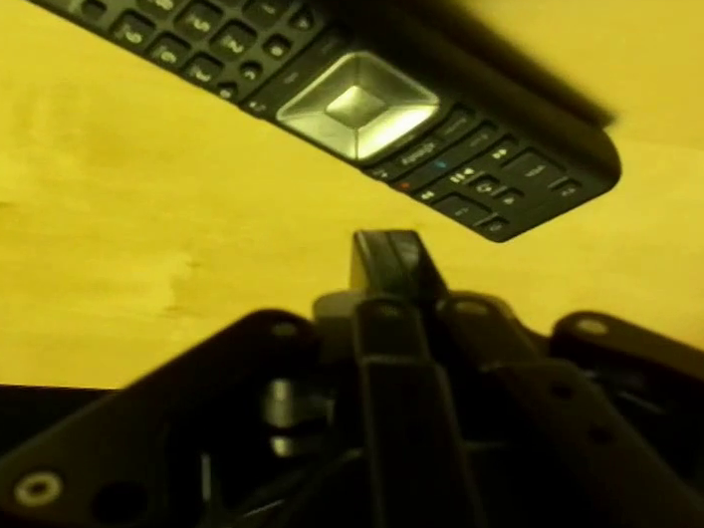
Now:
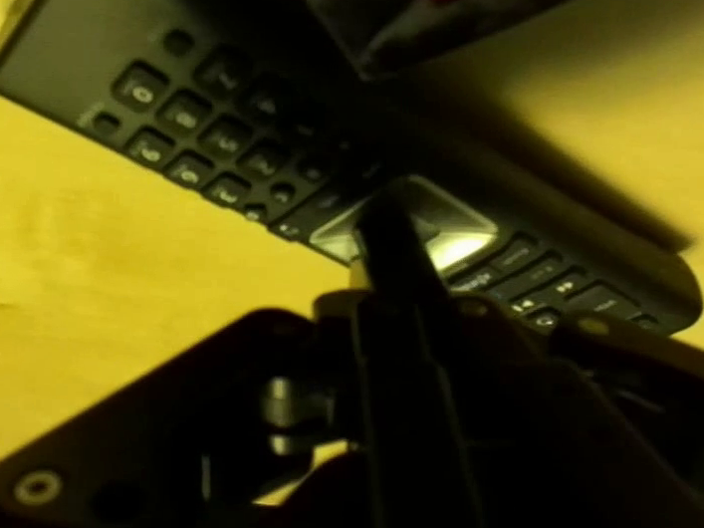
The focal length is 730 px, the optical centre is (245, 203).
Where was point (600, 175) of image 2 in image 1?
[537, 56]
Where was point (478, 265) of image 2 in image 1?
[424, 135]
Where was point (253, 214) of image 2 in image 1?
[225, 93]
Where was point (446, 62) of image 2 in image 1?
out of view
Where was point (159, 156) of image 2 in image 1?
[141, 38]
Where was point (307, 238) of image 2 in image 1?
[273, 115]
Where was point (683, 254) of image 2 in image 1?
[607, 129]
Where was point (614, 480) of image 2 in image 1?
on the gripper
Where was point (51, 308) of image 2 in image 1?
[45, 204]
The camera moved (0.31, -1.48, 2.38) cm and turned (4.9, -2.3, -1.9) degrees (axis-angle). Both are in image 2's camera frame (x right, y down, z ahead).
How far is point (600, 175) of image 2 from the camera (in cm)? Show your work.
Match in image 1: (537, 56)
Lens distortion: small
With the camera's turn undone = (537, 56) rotated by (-4.9, 2.3, 1.9) degrees = (571, 128)
Disparity in y = 128 - 175 = -47 px
Pixels from centre = 128 - 203 = -75 px
Depth = (focal length × move down - pixels from centre × move ahead) / disparity = (730 × (-1.48) - (-75) × 2.38) / (-47) = (-1080.4 - (-178.5)) / (-47) = -901.9 / (-47) = 19.2 cm
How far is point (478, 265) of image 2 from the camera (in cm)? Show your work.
Match in image 1: (424, 135)
Lens distortion: small
With the camera's turn undone = (424, 135) rotated by (-4.9, 2.3, 1.9) degrees = (456, 204)
Disparity in y = 204 - 265 = -61 px
Pixels from centre = 204 - 203 = 1 px
Depth = (focal length × move down - pixels from centre × move ahead) / disparity = (730 × (-1.48) - 1 × 2.38) / (-61) = (-1080.4 - 2.38) / (-61) = -1082.78 / (-61) = 17.8 cm
